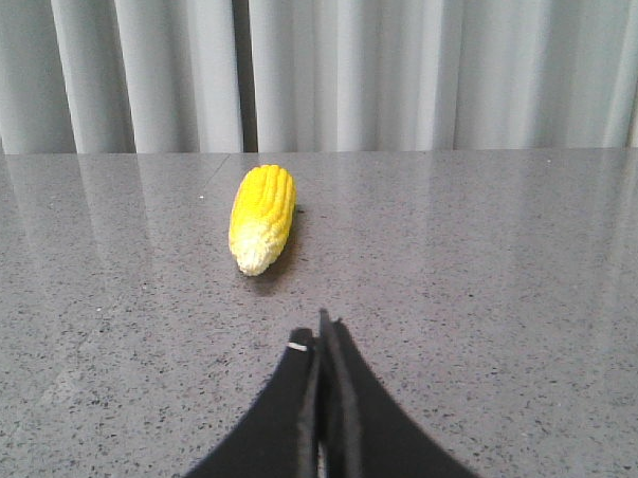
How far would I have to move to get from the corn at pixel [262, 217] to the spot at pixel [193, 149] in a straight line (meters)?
About 0.443 metres.
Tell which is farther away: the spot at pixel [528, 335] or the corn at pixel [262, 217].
The corn at pixel [262, 217].
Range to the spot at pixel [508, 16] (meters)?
About 0.669 metres.
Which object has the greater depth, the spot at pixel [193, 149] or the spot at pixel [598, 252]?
The spot at pixel [193, 149].
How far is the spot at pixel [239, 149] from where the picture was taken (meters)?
About 0.747 metres.
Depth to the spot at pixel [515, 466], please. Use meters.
About 0.219 metres.
